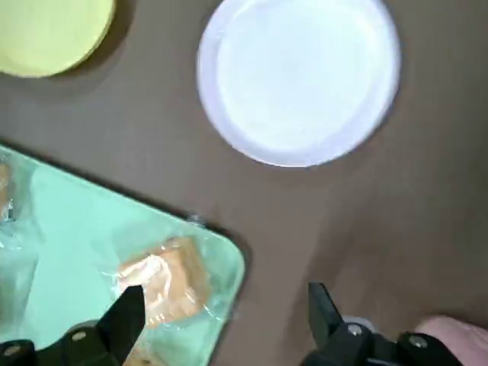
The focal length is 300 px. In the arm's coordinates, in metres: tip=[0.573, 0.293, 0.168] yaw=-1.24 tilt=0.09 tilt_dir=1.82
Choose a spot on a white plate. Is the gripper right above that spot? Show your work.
White plate: pixel (297, 76)
Going straight down, the gripper lands at: (251, 218)
Offset right in the image ~ 0.047 m
Offset up in the image ~ 0.146 m
Image right, in the arm's axes = (cos(yaw), sin(yaw)) = (cos(-1.24), sin(-1.24)) = (0.325, -0.946)
Image up, in the arm's axes = (-sin(yaw), cos(yaw)) = (0.946, 0.325)
Move = offset right * image right + offset up * image up = 0.047 * (0.325, -0.946) + 0.146 * (0.946, 0.325) = (0.153, 0.003) m
Target = tip + move = (0.573, 0.293) + (0.153, 0.003) = (0.726, 0.296) m
Distance to move = sqrt(0.153**2 + 0.003**2) = 0.153 m
Lined up (within 0.02 m)? 0.153 >= 0.02, so no
